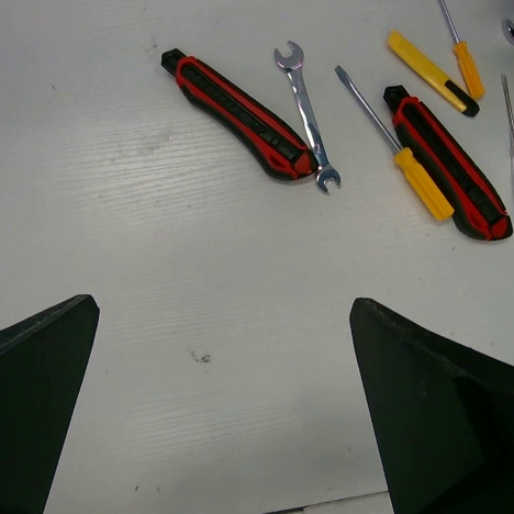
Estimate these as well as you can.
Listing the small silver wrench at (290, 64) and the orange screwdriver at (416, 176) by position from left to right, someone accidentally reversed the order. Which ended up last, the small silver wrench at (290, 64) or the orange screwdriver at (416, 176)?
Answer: the small silver wrench
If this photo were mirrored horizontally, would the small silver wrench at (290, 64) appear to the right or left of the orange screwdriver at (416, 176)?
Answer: right
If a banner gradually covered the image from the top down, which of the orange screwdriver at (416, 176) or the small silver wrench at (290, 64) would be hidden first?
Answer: the small silver wrench
